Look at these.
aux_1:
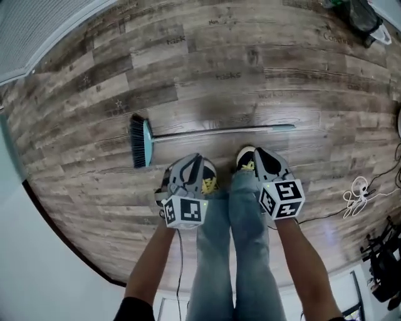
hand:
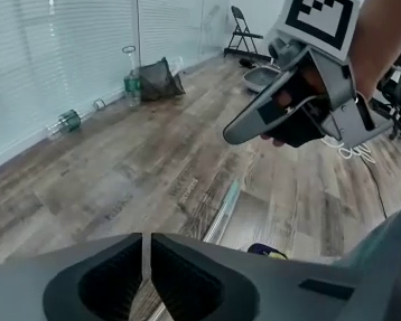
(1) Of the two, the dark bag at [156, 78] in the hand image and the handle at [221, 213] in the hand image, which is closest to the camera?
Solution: the handle
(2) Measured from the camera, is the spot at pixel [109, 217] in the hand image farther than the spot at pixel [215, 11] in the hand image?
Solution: no
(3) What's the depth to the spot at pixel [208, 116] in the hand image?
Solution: approx. 91.5 centimetres
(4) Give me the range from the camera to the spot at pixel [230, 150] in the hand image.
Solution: approx. 72.6 centimetres
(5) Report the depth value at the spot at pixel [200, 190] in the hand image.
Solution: approx. 54.1 centimetres
